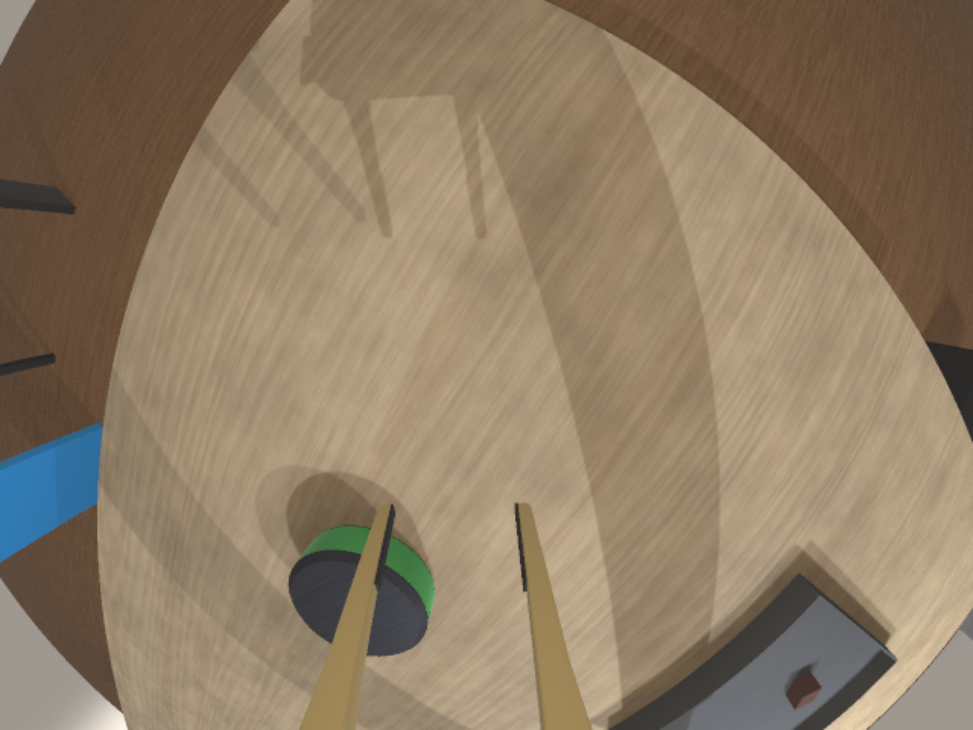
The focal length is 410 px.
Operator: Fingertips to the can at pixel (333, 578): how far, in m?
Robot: 0.119 metres
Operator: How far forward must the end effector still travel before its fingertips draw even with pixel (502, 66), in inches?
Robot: 5.2 inches
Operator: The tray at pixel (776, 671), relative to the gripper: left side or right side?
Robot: Right
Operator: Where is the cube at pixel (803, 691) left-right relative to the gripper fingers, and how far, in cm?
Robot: Right: 31.8 centimetres
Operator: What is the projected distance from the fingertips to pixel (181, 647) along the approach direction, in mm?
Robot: 31 millimetres
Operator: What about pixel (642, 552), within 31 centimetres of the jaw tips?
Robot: Yep
